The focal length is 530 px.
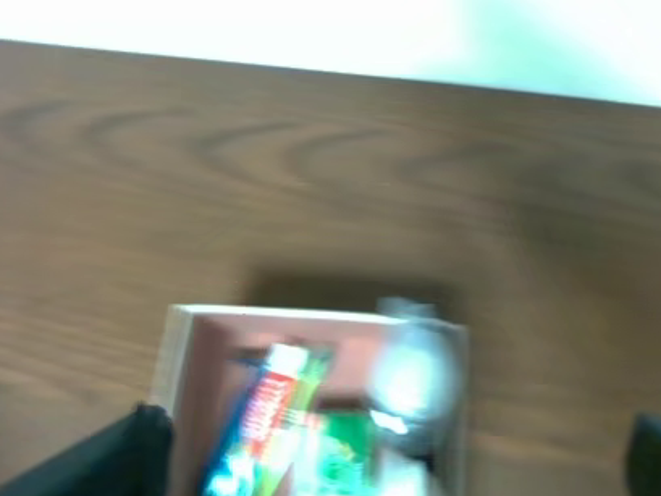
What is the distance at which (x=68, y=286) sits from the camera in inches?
19.60

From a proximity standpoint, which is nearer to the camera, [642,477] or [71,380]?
[642,477]

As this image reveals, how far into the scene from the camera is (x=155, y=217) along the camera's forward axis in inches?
20.16

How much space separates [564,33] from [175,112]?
14.80 inches

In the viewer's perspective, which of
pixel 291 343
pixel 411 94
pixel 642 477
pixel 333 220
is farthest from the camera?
pixel 411 94

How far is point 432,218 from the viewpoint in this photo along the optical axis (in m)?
0.480

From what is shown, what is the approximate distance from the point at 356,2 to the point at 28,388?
0.426 metres

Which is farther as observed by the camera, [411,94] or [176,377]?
[411,94]

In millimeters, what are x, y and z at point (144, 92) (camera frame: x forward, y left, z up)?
(562, 186, 157)

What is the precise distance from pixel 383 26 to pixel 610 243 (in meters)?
0.282

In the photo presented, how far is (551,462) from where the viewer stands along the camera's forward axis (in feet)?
1.301

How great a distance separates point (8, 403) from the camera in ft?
1.533

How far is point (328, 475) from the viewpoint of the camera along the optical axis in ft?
1.258

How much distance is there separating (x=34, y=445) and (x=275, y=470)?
19.9 centimetres

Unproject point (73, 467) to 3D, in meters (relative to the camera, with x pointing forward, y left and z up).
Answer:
(0.073, 0.034, -0.029)

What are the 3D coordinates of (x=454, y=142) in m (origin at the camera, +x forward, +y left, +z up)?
(0.504, -0.122, 0.103)

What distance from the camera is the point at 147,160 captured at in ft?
1.751

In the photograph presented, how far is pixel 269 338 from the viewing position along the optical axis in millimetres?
456

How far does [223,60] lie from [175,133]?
92 millimetres

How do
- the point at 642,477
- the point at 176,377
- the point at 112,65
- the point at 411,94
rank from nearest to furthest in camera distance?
the point at 642,477 < the point at 176,377 < the point at 411,94 < the point at 112,65

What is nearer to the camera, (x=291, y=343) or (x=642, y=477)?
(x=642, y=477)

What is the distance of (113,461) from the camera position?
0.081 meters
